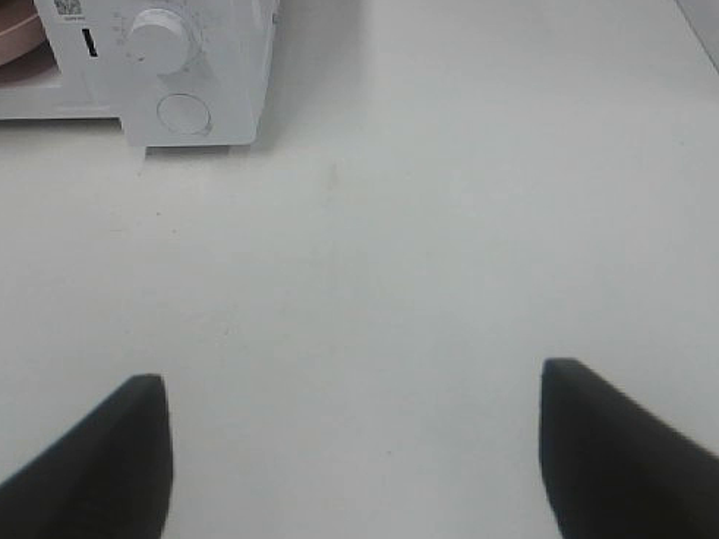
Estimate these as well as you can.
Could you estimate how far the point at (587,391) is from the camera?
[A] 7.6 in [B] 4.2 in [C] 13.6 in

B

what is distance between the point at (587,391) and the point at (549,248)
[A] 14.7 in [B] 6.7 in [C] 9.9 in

A

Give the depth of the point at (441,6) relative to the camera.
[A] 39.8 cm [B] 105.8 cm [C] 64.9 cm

C

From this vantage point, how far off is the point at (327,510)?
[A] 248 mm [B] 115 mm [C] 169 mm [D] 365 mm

D

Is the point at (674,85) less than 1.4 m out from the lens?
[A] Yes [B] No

A

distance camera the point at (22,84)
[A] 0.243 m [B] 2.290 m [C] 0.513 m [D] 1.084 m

C

